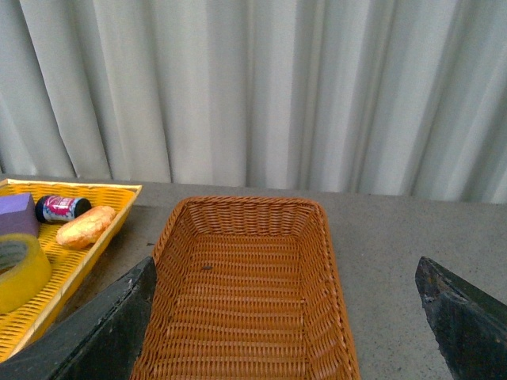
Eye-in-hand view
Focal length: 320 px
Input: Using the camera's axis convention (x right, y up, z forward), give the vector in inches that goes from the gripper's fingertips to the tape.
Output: (-12.3, -3.0, 12.4)
